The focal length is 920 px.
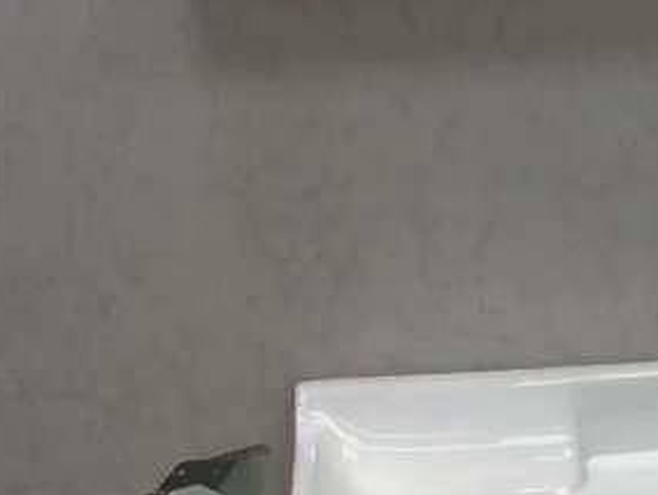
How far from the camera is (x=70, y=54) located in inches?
26.37

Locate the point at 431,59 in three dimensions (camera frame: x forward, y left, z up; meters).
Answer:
(0.664, -0.075, 0.137)

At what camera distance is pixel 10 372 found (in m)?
0.721

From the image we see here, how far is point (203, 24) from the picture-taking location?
2.173 ft

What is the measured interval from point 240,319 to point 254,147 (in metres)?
0.131

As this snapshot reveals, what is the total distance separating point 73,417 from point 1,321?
0.295 ft

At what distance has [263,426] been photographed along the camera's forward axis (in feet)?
2.385

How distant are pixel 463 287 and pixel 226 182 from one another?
195 millimetres

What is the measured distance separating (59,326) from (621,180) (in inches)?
17.28

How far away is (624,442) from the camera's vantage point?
0.693m

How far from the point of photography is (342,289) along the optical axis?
0.702m

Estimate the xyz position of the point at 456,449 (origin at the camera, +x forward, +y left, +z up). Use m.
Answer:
(0.675, -0.096, -0.151)

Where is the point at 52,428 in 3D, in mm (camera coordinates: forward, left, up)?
(730, 210, -139)

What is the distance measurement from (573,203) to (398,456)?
0.232 m

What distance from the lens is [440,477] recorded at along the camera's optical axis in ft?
2.172

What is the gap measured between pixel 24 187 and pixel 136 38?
135 mm

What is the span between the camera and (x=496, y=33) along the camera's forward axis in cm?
65.9

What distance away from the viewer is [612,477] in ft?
2.203
